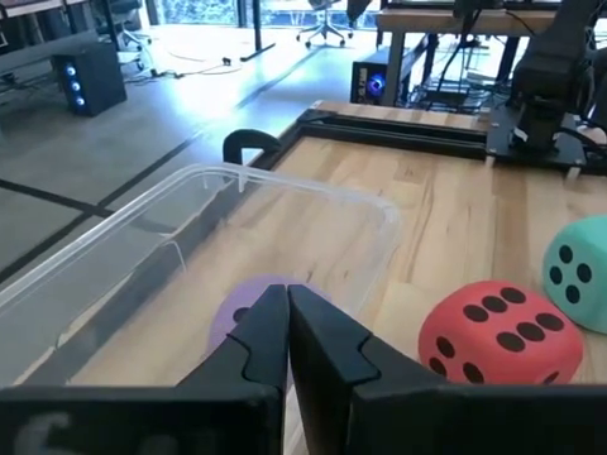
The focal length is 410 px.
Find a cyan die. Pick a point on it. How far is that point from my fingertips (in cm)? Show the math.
Where the fingertips would meet: pixel (290, 303), depth: about 11.0 cm
Cyan die: pixel (600, 253), depth: about 34.1 cm
Forward = object depth - fingertip depth = 34.1 - 11.0 = 23.1 cm
Right of the fingertips: about 28.2 cm
Down from the fingertips: about -0.1 cm
Distance = sqrt(forward^2 + right^2 + down^2) = sqrt(23.1^2 + 28.2^2 + (-0.1)^2) = 36.5 cm
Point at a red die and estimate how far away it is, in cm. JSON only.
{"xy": [498, 339], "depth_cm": 27.5}
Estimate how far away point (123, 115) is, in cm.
351.5
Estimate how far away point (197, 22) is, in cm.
546.3
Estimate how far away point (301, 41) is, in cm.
522.0
